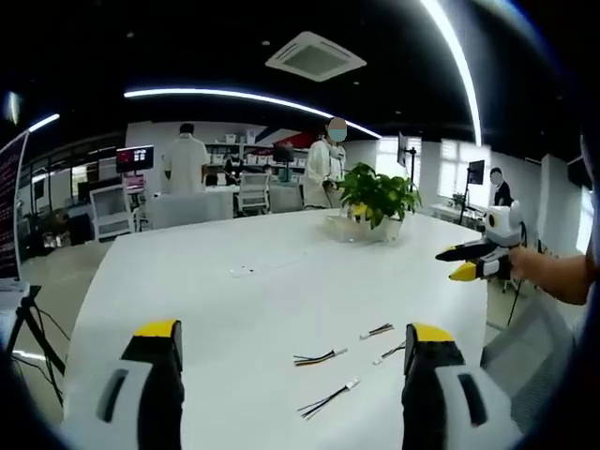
A straight line from the white table at pixel (215,300) to the potted plant at pixel (377,192) would be 68.4 cm long.
As far as I can tell, the surface at (333,166) is 164.4 cm from the camera.
The surface at (289,224) lies at a distance from the surface at (333,166) of about 88.9 cm.
The distance between the camera and the white table at pixel (215,300) comes out to 39.0 cm.
Along the camera's viewing axis, the potted plant at pixel (377,192) is 74.0 cm out.
In this photo, of the surface at (206,93) and the surface at (365,332), the one closer to the camera is the surface at (365,332).
Comparing the surface at (402,205) and the surface at (275,107), the more distant object is the surface at (275,107).
